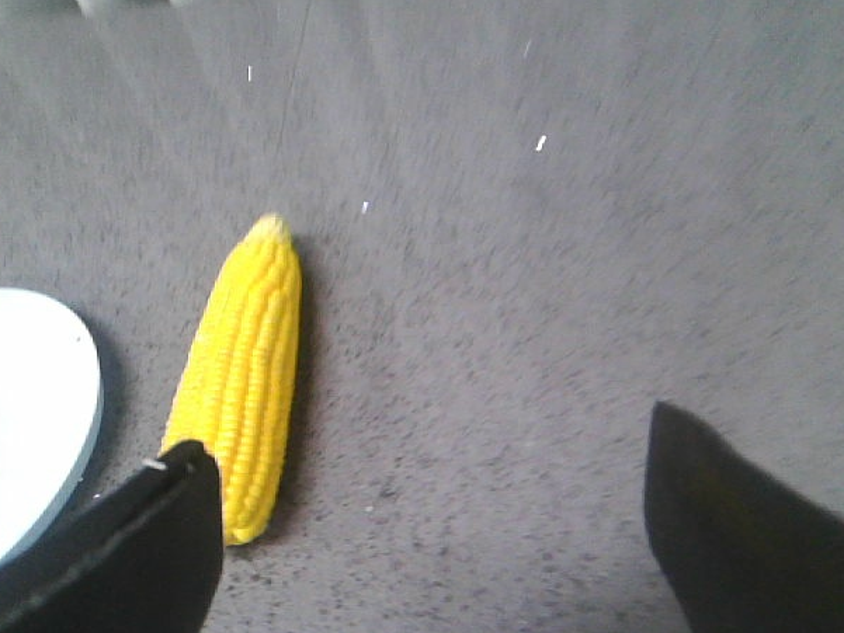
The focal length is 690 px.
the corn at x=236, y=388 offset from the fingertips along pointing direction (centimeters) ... 17
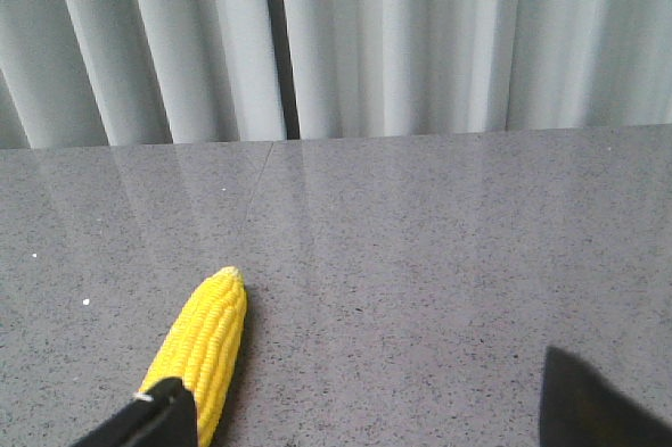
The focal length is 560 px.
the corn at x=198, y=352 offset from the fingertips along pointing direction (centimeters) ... 21
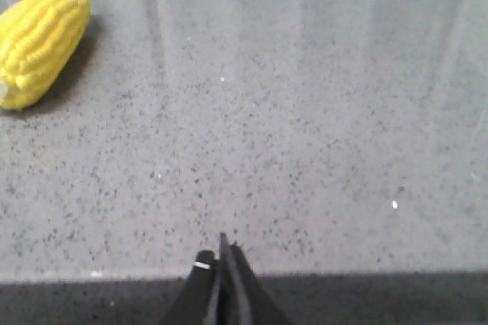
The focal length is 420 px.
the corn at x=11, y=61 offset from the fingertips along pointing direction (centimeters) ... 15
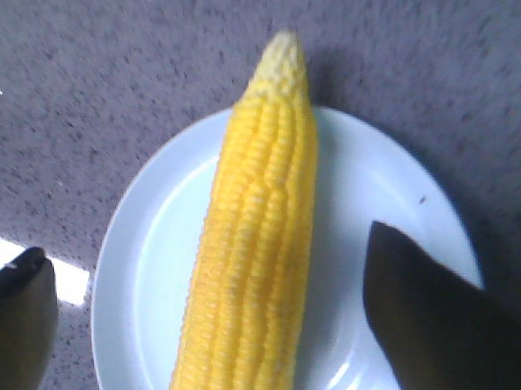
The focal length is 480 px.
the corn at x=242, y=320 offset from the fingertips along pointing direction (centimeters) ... 5
